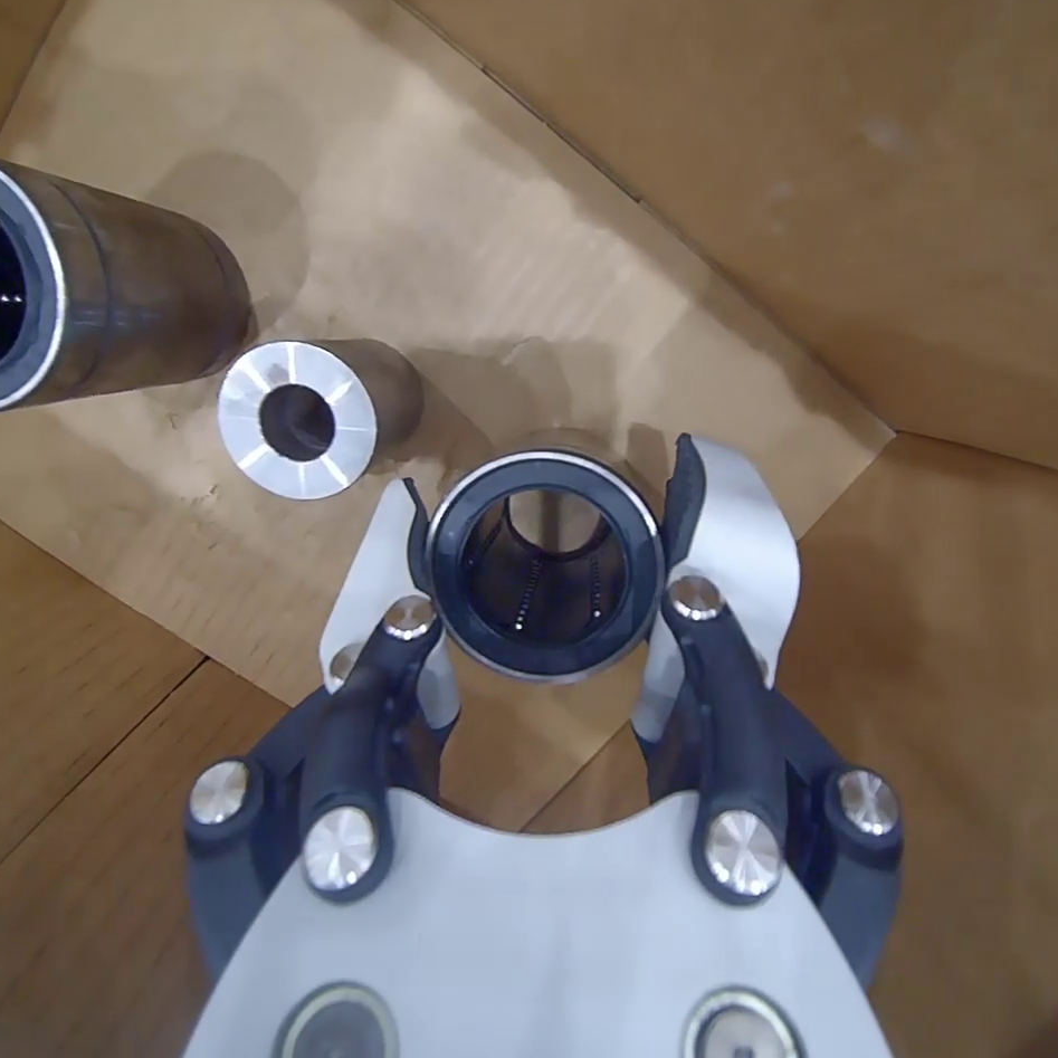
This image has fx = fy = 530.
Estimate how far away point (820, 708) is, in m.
0.132
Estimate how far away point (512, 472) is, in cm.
10.4
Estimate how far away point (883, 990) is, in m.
0.082
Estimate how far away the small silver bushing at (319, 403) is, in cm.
12.6
